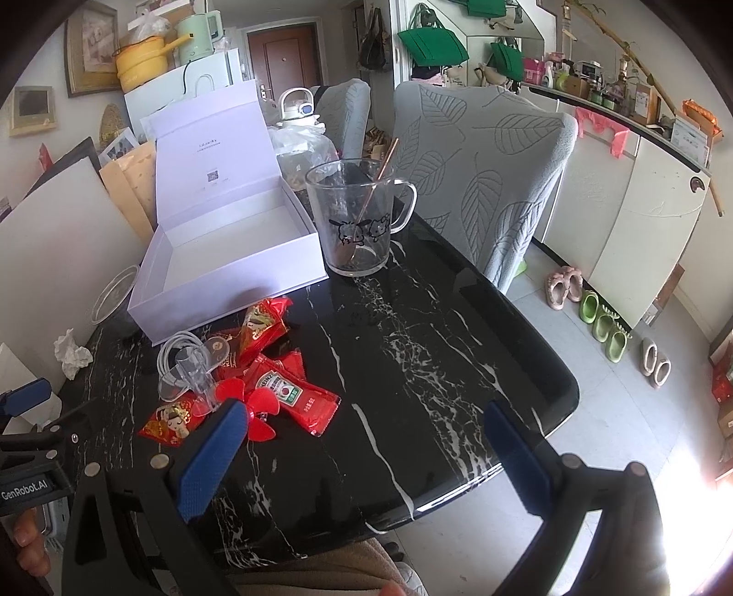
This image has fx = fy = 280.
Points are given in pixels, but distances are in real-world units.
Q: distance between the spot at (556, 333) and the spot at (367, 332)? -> A string stretched from the spot at (556, 333) to the spot at (367, 332) would measure 127.9 cm.
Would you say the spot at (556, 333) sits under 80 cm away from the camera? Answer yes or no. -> No
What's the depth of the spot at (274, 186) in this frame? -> Seen from the camera, the spot at (274, 186) lies at a depth of 40.7 cm.
